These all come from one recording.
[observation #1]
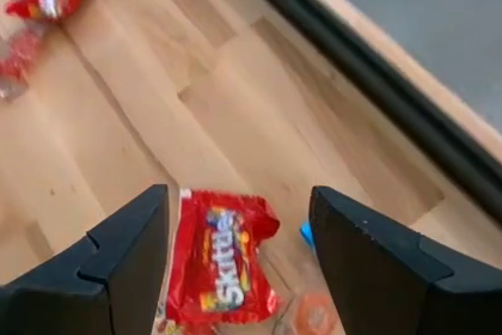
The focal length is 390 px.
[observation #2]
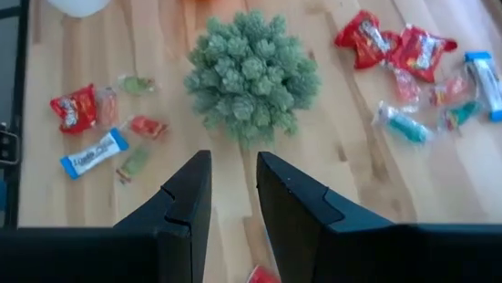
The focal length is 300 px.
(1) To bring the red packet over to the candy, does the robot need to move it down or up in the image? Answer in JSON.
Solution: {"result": "down"}
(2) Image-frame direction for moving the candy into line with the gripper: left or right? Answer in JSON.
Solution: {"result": "right"}
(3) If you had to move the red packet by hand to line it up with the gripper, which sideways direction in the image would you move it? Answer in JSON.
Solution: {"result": "right"}
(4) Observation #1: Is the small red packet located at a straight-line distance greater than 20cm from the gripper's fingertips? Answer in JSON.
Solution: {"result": false}
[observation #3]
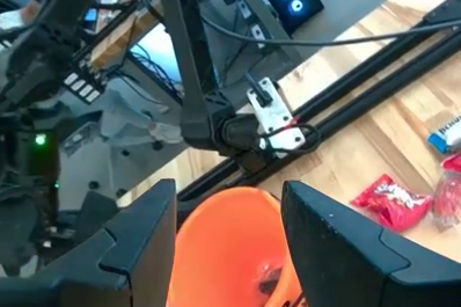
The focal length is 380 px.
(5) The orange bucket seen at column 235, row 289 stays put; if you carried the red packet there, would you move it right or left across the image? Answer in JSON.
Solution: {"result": "left"}
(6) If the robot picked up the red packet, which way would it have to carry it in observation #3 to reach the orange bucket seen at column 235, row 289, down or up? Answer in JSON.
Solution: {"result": "down"}
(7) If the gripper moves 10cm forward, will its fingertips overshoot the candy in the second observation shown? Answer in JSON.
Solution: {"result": false}
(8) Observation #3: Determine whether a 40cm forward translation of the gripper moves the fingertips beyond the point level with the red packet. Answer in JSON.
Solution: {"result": true}
